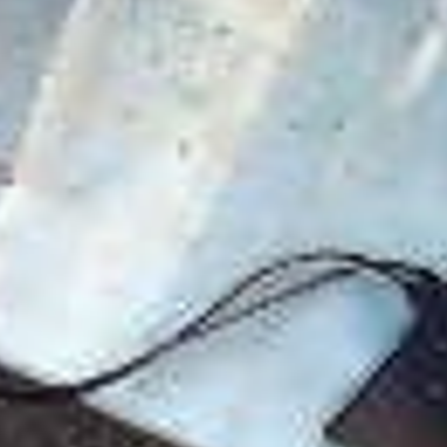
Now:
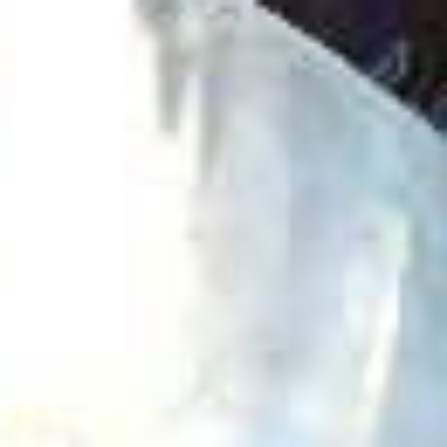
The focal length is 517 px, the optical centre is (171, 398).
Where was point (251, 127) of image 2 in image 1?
out of view
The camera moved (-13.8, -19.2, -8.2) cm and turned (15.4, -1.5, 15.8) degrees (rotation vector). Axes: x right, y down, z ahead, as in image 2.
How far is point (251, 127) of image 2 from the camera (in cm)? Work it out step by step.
Same point in image 1: out of view, so can't triangulate
Estimated depth: about 35.7 cm
